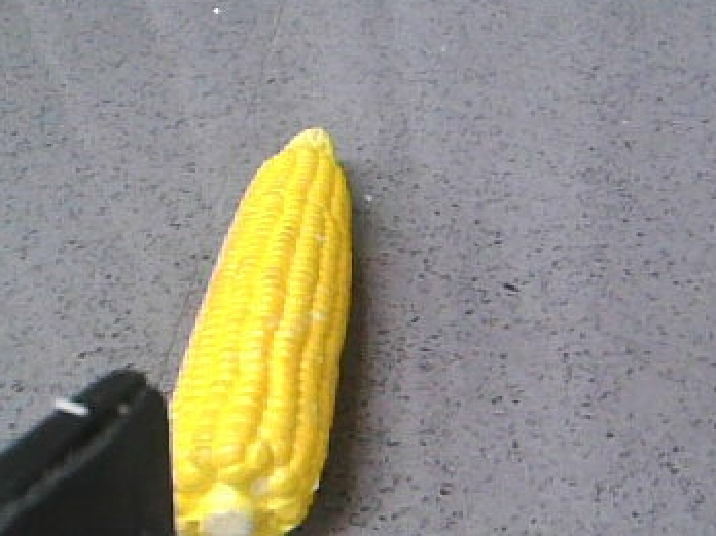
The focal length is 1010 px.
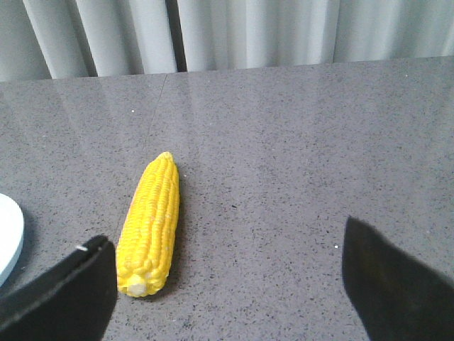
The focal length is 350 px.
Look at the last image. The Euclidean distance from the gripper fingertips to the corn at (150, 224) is 20 centimetres.
